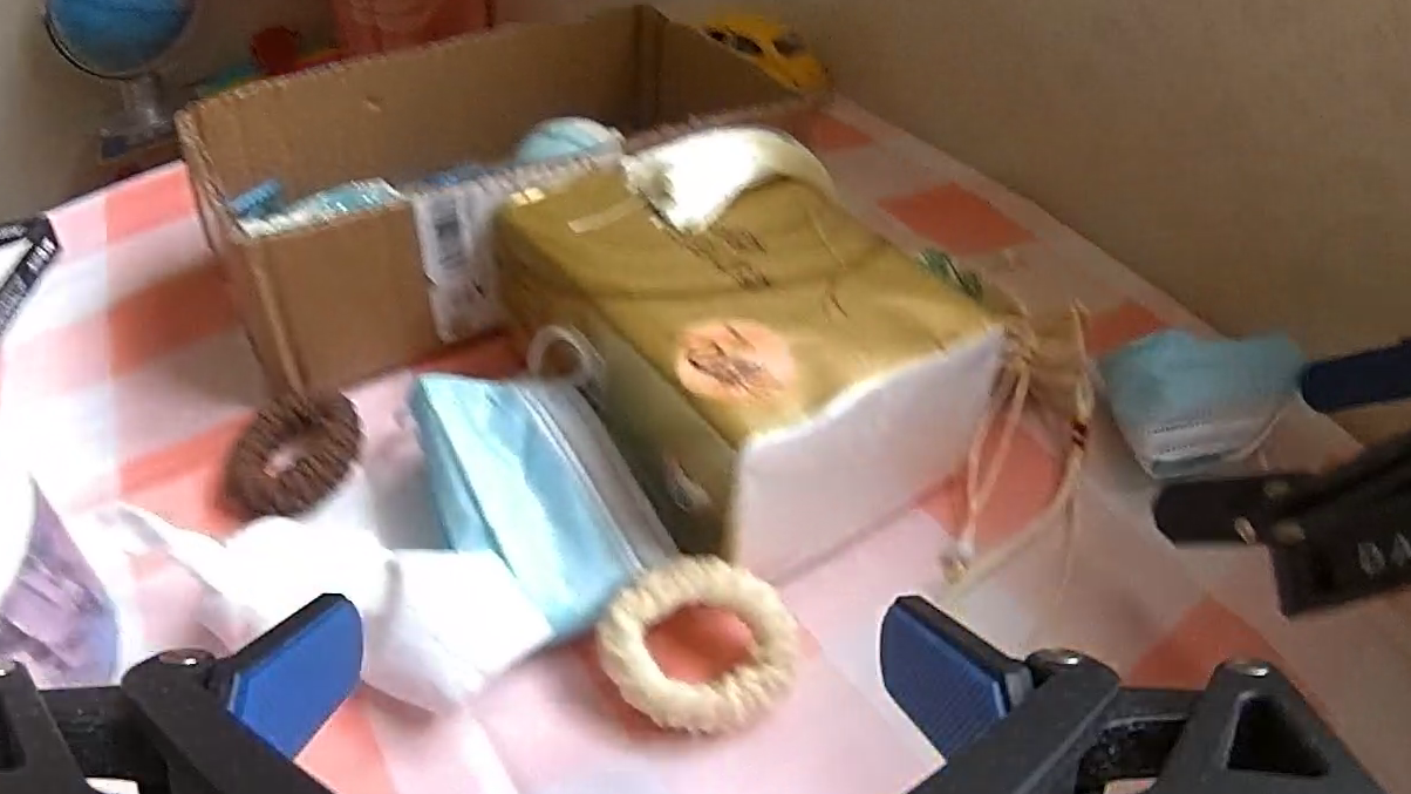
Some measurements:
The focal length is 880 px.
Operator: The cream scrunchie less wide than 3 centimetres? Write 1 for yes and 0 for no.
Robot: 0
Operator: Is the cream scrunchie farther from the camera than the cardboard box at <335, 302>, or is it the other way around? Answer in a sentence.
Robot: The cardboard box is the farther one.
